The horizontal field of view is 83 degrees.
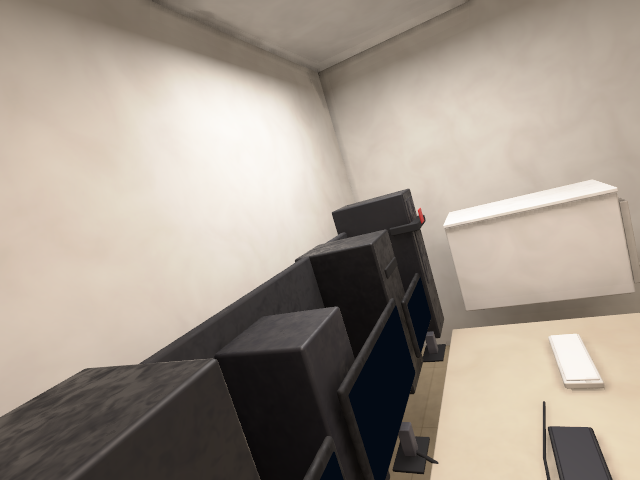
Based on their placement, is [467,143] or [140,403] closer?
[140,403]

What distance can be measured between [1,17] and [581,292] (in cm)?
302.2

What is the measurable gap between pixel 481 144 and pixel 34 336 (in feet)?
10.660

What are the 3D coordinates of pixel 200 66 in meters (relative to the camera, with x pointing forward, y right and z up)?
(1.976, -0.659, 0.957)

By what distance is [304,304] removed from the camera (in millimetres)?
1701

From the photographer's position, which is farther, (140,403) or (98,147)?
(98,147)

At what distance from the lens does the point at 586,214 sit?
210.0 centimetres

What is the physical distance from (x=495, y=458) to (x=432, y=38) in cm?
310.1

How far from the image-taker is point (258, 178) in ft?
7.376

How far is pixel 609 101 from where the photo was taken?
2710 mm

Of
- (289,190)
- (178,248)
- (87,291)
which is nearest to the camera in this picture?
(87,291)

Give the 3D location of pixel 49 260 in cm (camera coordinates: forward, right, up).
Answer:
(113.0, -85.3, -6.5)

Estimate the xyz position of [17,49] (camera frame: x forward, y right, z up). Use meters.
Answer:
(1.175, -0.992, 0.624)

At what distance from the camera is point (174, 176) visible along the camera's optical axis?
1650 mm

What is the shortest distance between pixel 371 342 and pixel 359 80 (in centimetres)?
281.8

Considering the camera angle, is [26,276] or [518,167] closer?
[26,276]

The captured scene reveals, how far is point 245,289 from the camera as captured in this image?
1.923m

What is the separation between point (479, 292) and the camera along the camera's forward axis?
2.450 metres

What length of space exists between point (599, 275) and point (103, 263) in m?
2.601

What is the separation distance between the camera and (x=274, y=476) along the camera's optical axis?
46.07 inches

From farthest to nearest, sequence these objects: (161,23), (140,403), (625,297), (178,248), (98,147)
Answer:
(625,297)
(161,23)
(178,248)
(98,147)
(140,403)

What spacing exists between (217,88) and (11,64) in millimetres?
1050

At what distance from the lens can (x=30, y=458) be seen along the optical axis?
527mm
